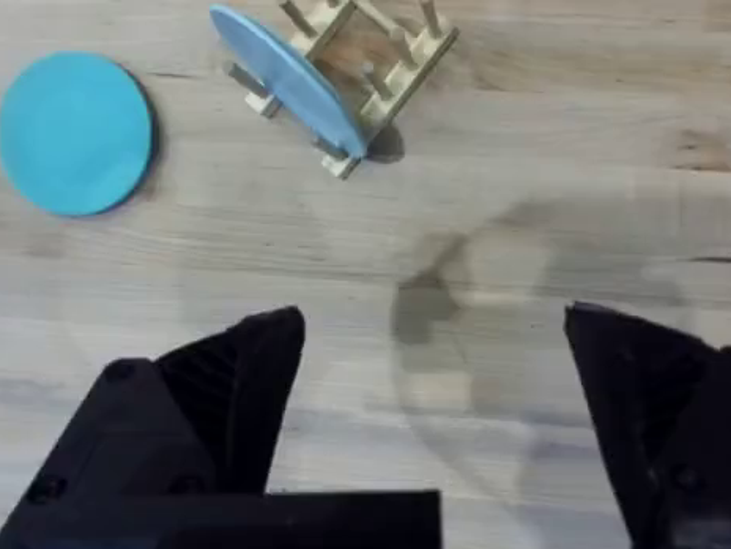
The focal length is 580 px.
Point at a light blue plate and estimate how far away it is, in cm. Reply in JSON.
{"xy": [74, 115], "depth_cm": 41.0}
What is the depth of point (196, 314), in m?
0.413
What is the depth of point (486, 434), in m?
0.401
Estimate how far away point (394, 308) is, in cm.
40.2
